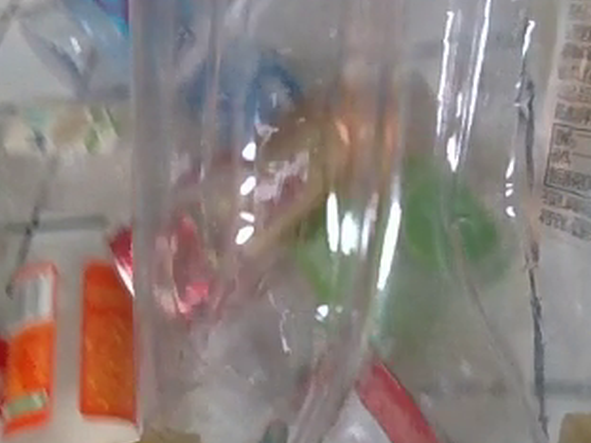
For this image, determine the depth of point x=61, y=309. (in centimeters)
34.6
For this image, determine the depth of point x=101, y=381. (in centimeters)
33.6
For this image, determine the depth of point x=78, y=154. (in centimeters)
40.5
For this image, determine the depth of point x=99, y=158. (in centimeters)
40.2
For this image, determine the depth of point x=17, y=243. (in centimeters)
46.8
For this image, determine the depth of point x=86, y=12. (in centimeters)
44.6
